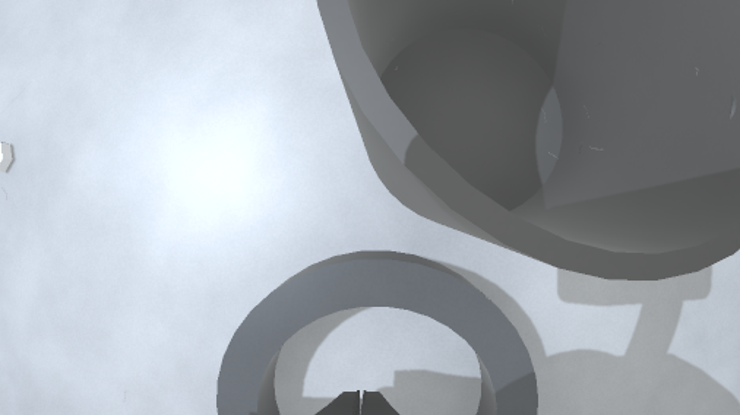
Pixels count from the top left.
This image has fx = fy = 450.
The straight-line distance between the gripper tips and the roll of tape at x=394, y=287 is 34 mm.
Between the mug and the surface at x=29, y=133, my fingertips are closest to the mug.
